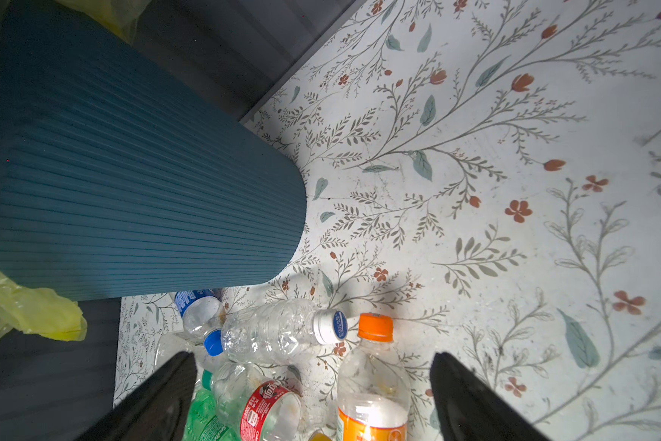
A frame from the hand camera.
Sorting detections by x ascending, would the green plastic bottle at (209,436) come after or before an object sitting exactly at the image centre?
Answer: before
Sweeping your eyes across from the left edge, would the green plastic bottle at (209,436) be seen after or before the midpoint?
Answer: before
